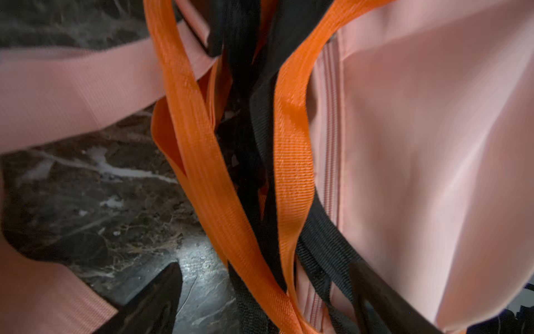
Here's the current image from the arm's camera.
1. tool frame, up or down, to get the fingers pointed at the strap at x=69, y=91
For pointing at the strap at x=69, y=91, the required vertical shift in the gripper frame is up.
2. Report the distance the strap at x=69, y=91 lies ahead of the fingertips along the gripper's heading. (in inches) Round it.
About 2 in along the axis.
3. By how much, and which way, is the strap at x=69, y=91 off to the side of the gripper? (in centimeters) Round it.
11 cm to the left to line up with the strap at x=69, y=91.
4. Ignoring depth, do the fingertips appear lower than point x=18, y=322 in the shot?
No.
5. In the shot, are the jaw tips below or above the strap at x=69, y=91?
The jaw tips appear below the strap at x=69, y=91 in the shot.
